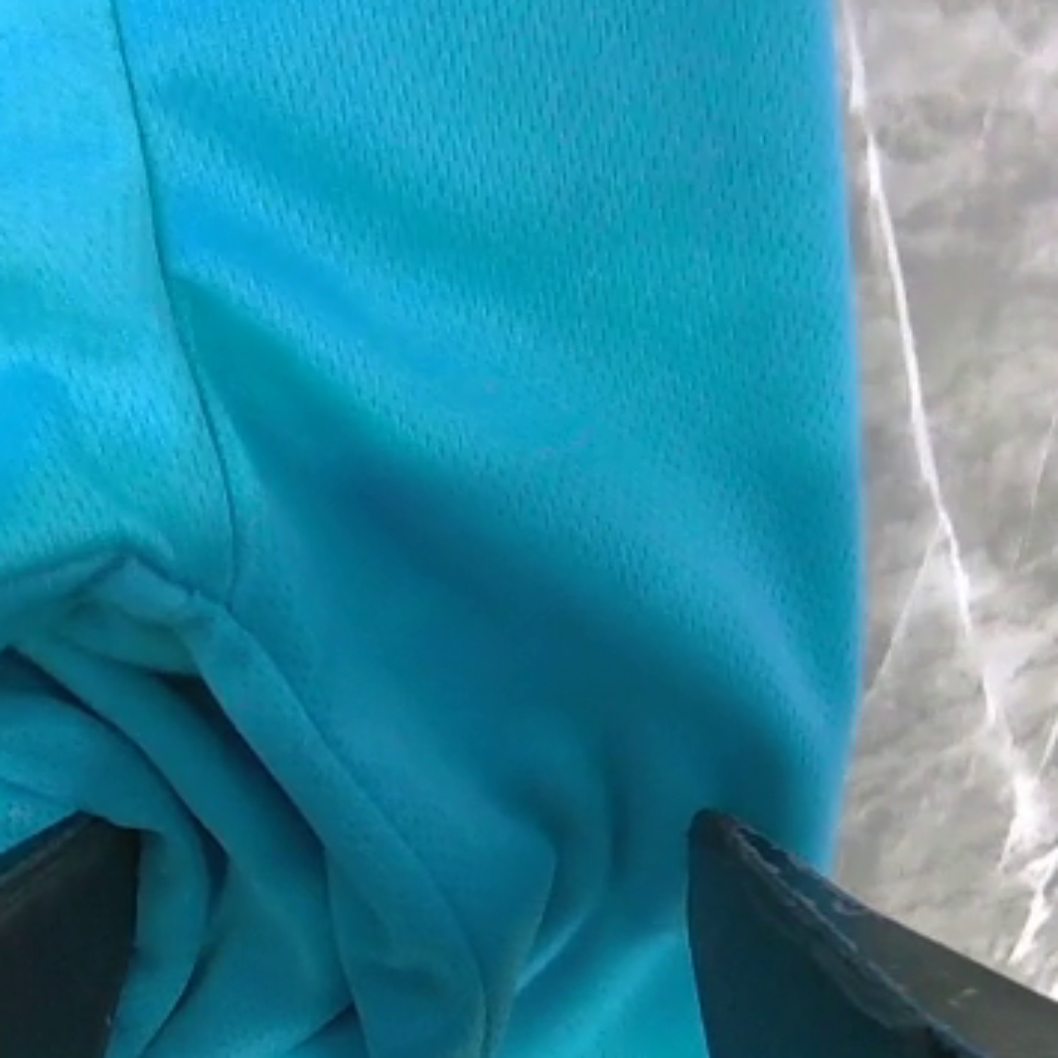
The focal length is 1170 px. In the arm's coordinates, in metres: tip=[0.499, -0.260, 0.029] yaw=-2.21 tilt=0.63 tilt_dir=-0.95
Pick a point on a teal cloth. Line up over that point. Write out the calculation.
Teal cloth: pixel (254, 415)
Where the gripper would land: (411, 831)
Offset right in the picture ≈ -0.017 m
Offset up in the picture ≈ 0.052 m
Picture right, in the arm's axes = (cos(yaw), sin(yaw)) = (cos(-2.21), sin(-2.21)) = (-0.597, -0.803)
Picture up, in the arm's axes = (-sin(yaw), cos(yaw)) = (0.803, -0.597)
Move = offset right × picture right + offset up × picture up = -0.017 × (-0.597, -0.803) + 0.052 × (0.803, -0.597) = (0.052, -0.017) m
New position = tip + move = (0.499, -0.260) + (0.052, -0.017) = (0.551, -0.277) m
Distance to move = √(0.052² + (-0.017)²) = 0.055 m
Lined up to begin with (within 0.02 m)? 0.055 ≥ 0.02, so no
